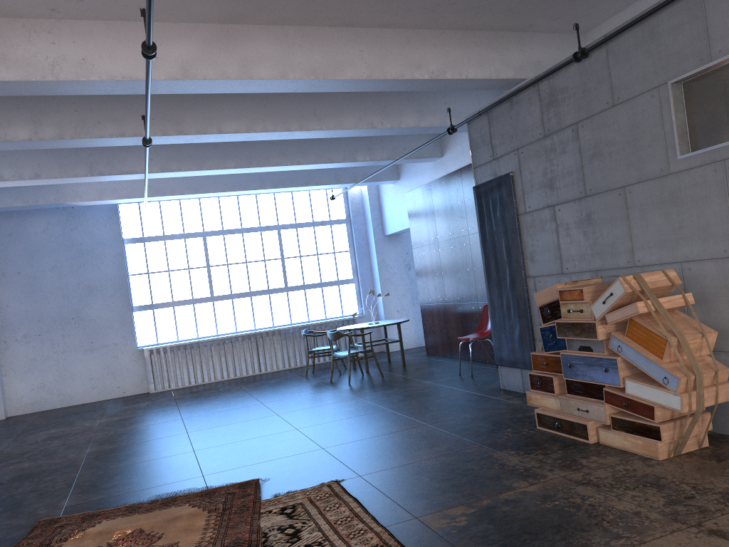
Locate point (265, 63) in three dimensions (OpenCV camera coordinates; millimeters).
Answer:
(-1150, -2046, 5771)

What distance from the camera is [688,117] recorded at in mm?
4859

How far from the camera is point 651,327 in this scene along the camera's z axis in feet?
14.6

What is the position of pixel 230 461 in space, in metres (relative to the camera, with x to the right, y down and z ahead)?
(-1.52, 1.64, 5.94)

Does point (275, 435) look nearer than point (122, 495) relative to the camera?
No

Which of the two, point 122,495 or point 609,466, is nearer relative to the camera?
point 609,466

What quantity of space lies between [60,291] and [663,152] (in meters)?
10.7

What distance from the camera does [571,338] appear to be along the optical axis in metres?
5.11

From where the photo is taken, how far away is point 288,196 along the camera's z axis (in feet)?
44.0

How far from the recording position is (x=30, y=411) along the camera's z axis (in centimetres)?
1140

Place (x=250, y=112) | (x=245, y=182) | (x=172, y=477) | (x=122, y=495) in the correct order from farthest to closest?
(x=245, y=182)
(x=250, y=112)
(x=172, y=477)
(x=122, y=495)

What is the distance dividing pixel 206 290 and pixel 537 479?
9717mm

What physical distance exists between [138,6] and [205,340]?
811cm

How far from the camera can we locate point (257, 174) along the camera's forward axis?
37.7 ft

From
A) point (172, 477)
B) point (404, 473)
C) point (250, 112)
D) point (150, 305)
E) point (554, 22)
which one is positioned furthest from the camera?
point (150, 305)

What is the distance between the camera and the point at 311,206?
44.5ft

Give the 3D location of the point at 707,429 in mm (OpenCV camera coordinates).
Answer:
(2223, 1000, 4424)

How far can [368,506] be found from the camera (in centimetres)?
425

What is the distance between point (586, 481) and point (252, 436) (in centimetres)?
397

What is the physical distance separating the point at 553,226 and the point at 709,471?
2.99m

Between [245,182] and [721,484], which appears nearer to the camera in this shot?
[721,484]

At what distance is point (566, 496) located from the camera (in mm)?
3958

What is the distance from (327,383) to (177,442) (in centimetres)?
333
